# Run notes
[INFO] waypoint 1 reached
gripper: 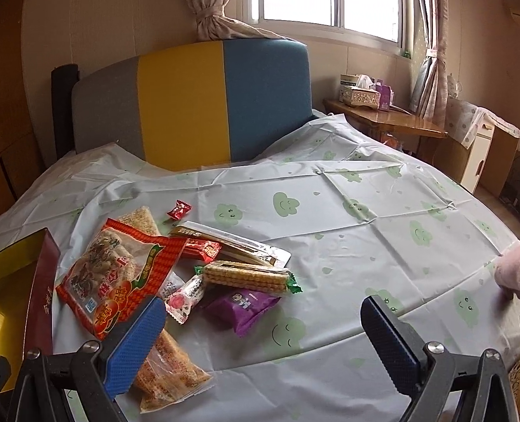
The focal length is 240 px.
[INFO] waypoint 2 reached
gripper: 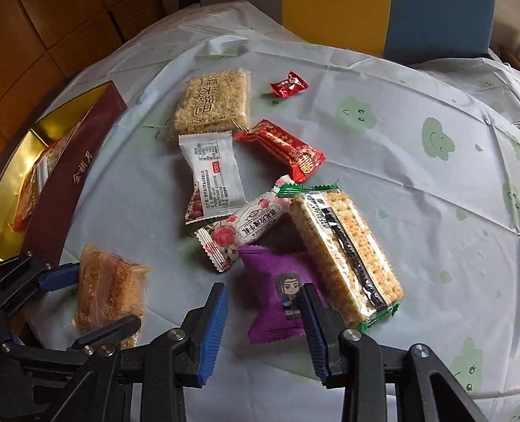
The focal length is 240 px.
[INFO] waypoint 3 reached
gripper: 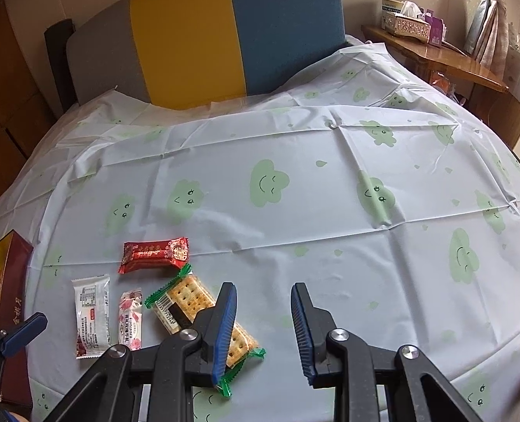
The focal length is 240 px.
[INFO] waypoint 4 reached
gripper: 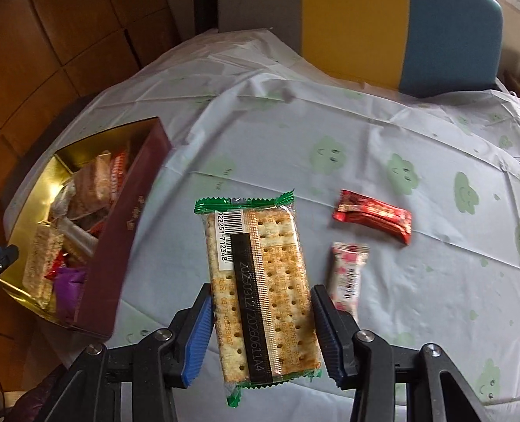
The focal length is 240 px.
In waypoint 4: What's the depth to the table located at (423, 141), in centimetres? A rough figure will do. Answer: about 27 centimetres
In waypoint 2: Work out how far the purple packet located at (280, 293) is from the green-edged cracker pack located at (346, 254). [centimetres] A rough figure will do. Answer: about 4 centimetres
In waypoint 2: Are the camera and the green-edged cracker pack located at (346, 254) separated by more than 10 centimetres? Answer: yes
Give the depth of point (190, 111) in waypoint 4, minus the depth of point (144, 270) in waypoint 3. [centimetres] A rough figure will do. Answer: 14 centimetres
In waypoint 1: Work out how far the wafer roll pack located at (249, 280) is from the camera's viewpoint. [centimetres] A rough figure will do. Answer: about 23 centimetres
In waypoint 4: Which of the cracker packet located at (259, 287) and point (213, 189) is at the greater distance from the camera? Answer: point (213, 189)
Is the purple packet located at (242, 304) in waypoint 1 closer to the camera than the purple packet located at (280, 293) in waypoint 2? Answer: no
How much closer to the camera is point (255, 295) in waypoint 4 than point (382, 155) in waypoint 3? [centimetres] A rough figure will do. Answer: 17 centimetres
